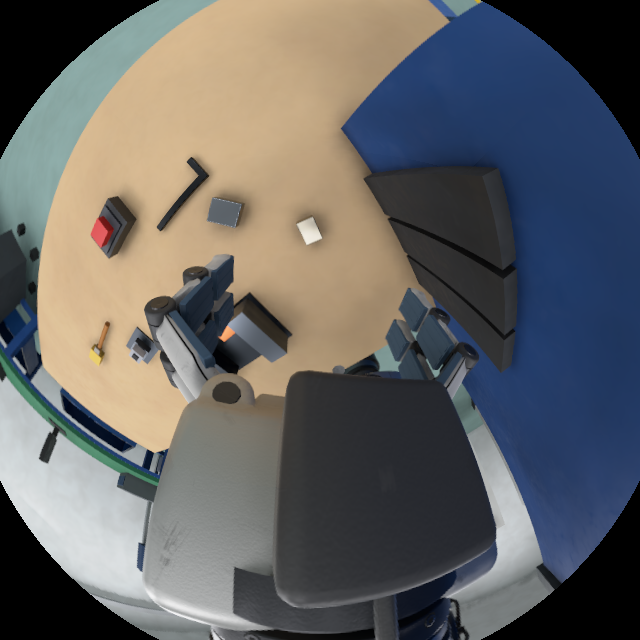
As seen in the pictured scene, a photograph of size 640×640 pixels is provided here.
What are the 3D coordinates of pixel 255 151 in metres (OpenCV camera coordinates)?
(-0.108, -0.283, 0.274)

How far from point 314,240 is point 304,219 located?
41 mm

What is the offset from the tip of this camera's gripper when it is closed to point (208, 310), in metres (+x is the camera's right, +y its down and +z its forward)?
(-0.057, 0.009, -0.047)

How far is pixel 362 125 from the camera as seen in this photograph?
202mm

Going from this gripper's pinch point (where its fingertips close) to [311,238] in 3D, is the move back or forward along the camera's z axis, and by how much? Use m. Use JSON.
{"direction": "forward", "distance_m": 0.202}

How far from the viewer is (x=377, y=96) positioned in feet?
0.413

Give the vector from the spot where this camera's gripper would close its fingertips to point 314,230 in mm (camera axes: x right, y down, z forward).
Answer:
(-8, -138, 194)

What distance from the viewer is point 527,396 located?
0.186m

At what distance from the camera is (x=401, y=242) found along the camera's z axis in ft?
1.252

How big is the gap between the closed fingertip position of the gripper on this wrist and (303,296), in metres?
0.297

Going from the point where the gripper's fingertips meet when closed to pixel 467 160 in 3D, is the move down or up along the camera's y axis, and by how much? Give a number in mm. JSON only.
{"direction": "up", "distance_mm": 110}

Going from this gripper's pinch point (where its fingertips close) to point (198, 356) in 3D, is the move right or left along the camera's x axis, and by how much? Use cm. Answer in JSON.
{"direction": "left", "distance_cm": 3.7}

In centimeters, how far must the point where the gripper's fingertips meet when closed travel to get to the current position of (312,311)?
31.6

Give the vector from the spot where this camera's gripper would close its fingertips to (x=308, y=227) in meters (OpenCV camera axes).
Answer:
(-0.018, -0.142, 0.190)

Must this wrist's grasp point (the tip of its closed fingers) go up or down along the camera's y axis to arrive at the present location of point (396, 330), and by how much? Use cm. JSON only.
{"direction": "down", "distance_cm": 2.1}

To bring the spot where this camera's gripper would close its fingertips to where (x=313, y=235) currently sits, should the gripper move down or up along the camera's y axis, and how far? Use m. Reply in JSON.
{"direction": "up", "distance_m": 0.130}

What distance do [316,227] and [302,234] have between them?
27mm

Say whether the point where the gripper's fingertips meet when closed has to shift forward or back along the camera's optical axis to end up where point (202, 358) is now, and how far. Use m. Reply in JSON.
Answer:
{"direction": "back", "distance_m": 0.090}

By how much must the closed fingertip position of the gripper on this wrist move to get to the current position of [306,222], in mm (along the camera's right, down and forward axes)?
(-21, -149, 185)

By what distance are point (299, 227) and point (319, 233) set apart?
0.036 meters
